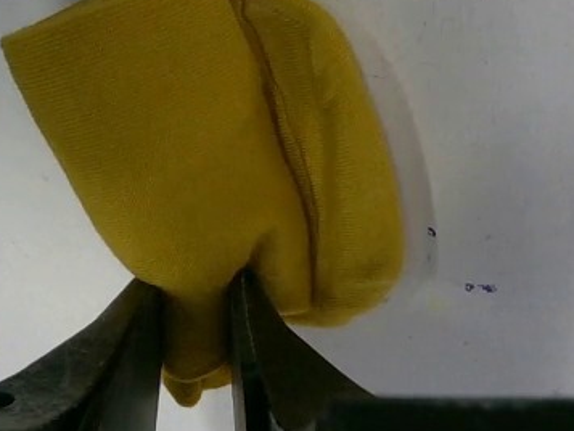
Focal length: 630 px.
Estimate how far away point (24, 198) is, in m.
0.195
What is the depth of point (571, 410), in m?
0.034
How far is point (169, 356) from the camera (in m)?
0.136
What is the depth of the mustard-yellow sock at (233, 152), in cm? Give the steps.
Actual size ≈ 6.0 cm
Endpoints: (94, 222), (366, 87)
Size in the image = √((366 - 94)² + (222 - 87)²) = 304 px
Depth = focal length × actual size / size in the image = 630 × 6.0 / 304 = 12.4 cm
